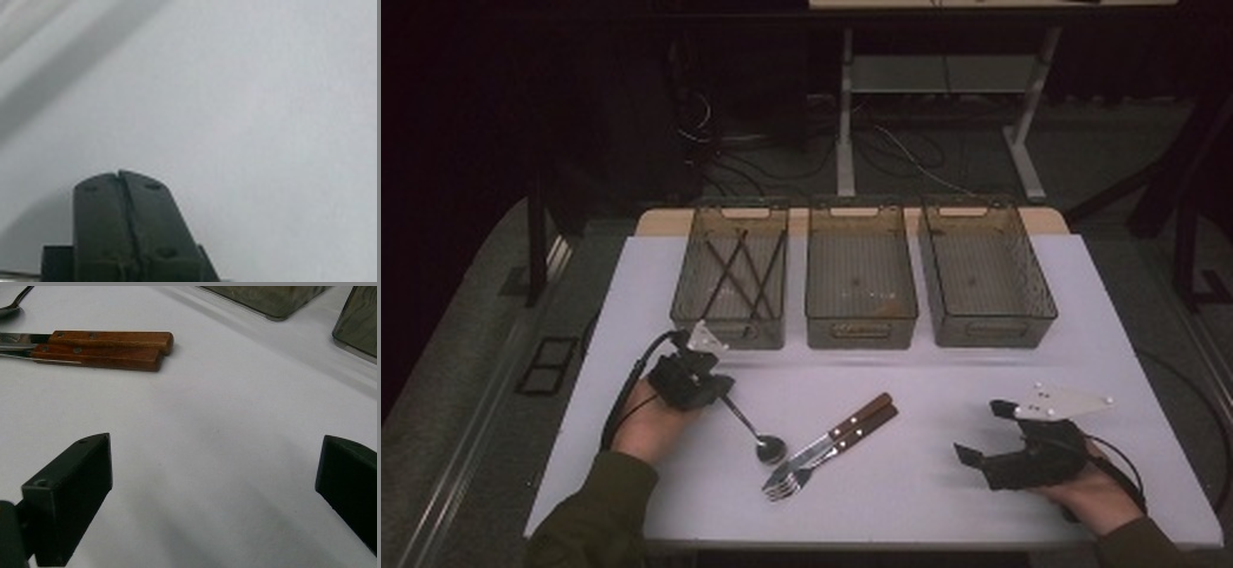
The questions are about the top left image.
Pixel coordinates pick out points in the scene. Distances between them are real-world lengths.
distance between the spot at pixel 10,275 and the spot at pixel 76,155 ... 0.031 m.
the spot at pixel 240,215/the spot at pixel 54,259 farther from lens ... The spot at pixel 240,215.
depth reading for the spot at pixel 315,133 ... 0.129 m.
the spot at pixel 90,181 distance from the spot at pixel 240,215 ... 0.033 m.
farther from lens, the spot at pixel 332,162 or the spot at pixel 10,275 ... The spot at pixel 332,162.
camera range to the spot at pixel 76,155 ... 0.117 m.
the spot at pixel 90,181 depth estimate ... 0.114 m.
